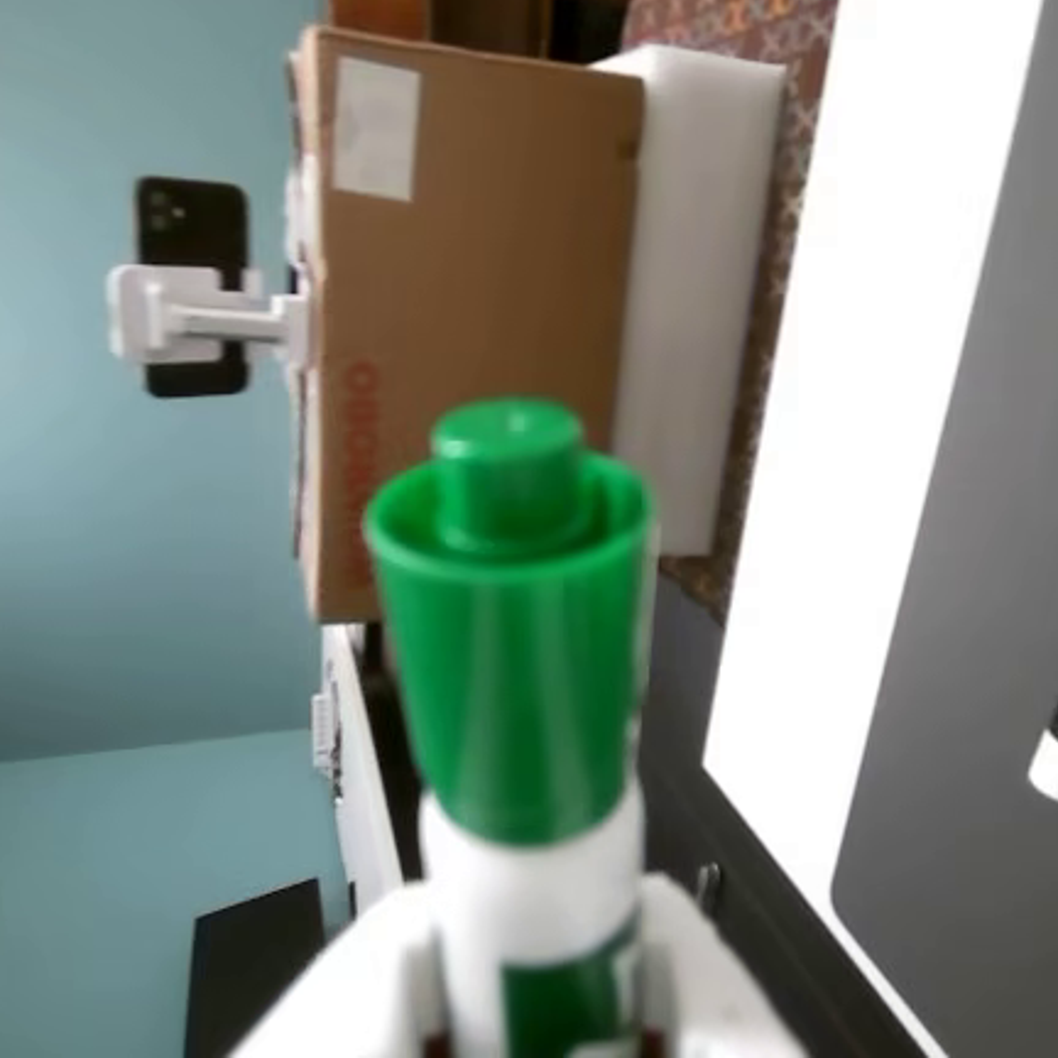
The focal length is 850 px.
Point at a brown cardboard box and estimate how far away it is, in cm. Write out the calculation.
Pixel: (473, 175)
Opposite edges: (314, 324), (620, 324)
Apparent span = 620 − 314 = 306 px
Real span ≈ 23.9 cm
Depth = focal length × real span ÷ apparent span = 850 × 23.9 ÷ 306 = 66.4 cm
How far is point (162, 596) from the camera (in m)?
3.005
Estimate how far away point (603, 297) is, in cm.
68.1
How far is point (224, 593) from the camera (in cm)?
307.6
